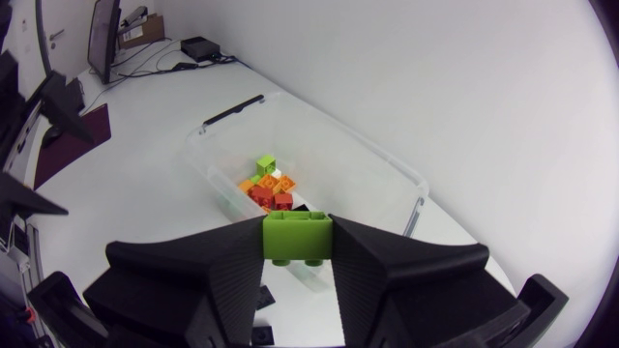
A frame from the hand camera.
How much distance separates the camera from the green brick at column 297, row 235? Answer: 93 mm
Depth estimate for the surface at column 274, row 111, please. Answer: 360 mm
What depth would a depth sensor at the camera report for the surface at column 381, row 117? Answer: 515 mm
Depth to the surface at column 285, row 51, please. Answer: 639 mm
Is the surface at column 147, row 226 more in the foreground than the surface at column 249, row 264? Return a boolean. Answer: false
